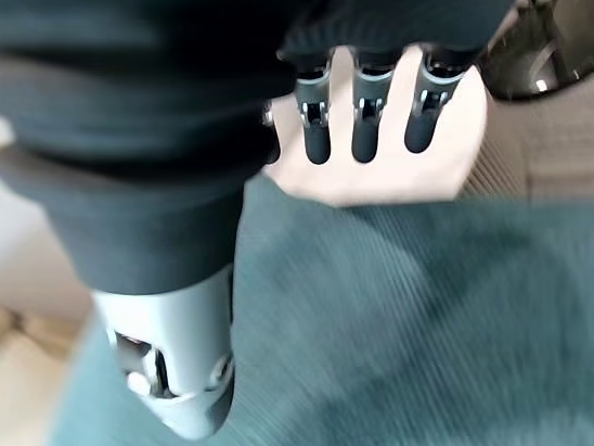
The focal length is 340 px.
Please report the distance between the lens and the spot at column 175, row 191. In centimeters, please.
5.2 cm
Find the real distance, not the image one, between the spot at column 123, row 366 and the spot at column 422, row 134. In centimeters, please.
15.0 cm
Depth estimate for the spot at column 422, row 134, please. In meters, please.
0.162 m
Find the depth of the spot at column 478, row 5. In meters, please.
0.068 m
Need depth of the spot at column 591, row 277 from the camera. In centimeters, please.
12.7 cm
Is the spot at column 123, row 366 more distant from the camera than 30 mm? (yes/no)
yes
